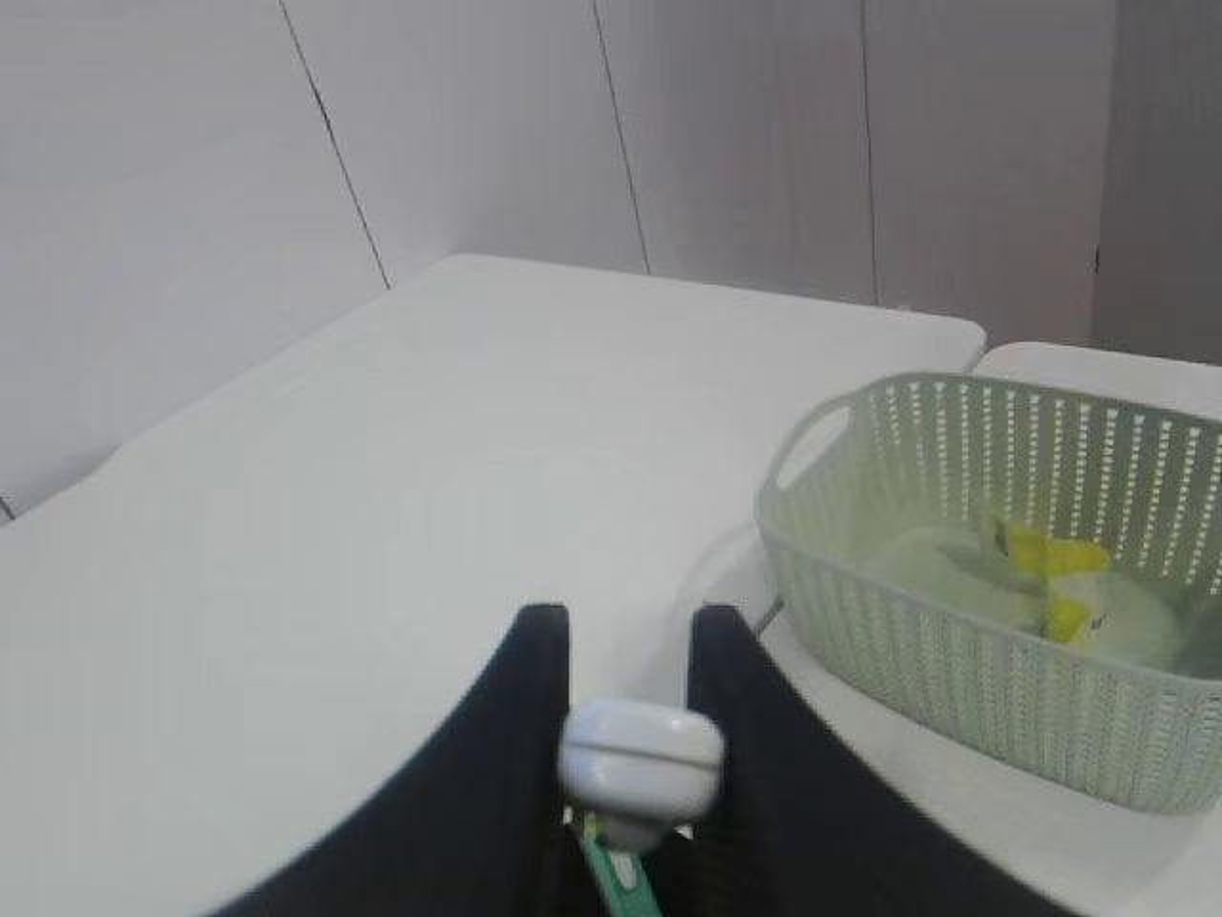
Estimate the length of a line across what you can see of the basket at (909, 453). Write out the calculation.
Actual size ≈ 17.2 cm
Edges: (972, 747), (1032, 387)
Apparent size = √((1032 − 972)² + (747 − 387)²) = 365 px
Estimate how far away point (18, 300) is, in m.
0.704
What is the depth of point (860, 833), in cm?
7.1
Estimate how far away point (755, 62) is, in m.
1.313
